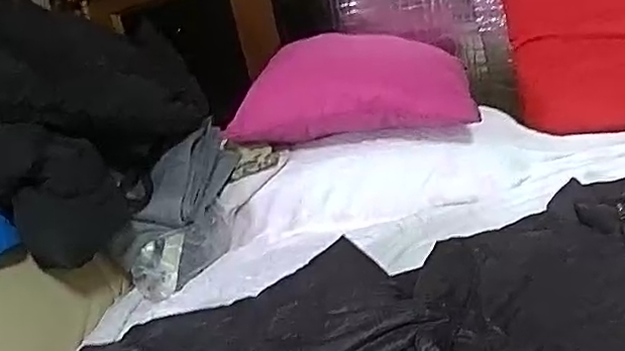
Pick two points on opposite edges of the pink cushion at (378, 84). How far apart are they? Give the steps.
Actual span ≈ 36.7 cm
Endpoints: (245, 95), (467, 77)
Apparent span = sqrt((467 - 245)^2 + (95 - 77)^2) = 223 px
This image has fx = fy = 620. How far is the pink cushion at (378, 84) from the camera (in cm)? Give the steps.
Distance from the camera = focal length * actual span / apparent span = 620 * 36.7 / 223 = 102.0 cm
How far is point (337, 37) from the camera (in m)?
1.135
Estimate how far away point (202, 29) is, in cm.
119.9
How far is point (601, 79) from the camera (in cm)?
113.4
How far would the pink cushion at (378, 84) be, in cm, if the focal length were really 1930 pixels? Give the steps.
Distance from the camera = focal length * actual span / apparent span = 1930 * 36.7 / 223 = 317.6 cm
